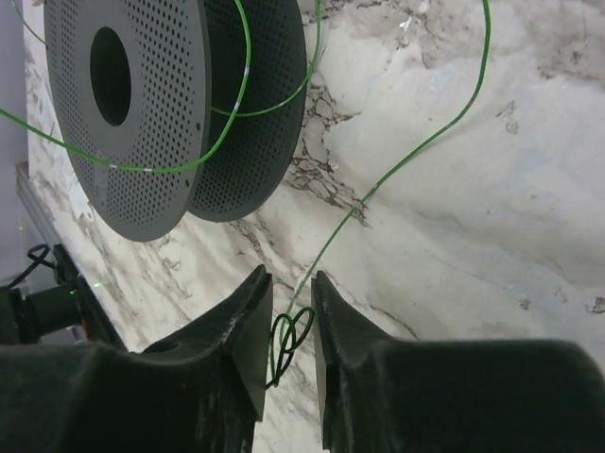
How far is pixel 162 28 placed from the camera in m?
0.170

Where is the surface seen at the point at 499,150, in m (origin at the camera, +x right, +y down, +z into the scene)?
(0.079, -0.032, 0.150)

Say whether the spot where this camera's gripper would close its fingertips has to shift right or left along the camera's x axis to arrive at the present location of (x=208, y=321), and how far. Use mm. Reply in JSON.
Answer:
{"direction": "left", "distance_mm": 18}

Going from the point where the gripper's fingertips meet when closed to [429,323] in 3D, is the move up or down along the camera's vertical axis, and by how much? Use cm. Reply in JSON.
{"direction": "down", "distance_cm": 2.8}

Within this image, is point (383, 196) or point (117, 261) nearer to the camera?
point (383, 196)

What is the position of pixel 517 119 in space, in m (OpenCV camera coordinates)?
(0.083, -0.043, 0.143)

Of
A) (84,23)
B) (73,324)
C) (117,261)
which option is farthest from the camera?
(73,324)

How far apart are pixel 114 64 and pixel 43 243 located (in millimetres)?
530

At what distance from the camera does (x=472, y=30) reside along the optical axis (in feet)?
0.482

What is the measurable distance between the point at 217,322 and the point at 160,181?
0.132 meters

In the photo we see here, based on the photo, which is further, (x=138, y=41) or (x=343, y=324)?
(x=138, y=41)

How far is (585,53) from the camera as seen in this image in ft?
0.414

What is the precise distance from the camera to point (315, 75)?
7.90 inches

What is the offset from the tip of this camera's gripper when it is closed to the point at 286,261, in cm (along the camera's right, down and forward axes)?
(-0.6, 0.2, 9.7)

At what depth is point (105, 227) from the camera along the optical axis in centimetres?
44.3

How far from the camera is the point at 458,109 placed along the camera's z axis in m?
0.157

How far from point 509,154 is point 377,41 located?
80 millimetres

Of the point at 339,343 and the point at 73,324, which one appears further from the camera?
the point at 73,324

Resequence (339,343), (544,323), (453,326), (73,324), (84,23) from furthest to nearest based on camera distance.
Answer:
(73,324)
(84,23)
(453,326)
(544,323)
(339,343)

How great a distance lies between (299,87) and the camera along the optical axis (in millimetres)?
204

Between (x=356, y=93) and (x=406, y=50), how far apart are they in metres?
0.031

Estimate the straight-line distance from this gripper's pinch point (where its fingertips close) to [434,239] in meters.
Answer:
0.074

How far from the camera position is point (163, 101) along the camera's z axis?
0.601ft

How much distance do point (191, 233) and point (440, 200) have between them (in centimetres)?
21.7

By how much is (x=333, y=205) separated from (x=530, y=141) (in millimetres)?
102

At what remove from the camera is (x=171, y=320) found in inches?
14.86

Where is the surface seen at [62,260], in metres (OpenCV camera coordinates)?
(-0.372, 0.047, 0.563)
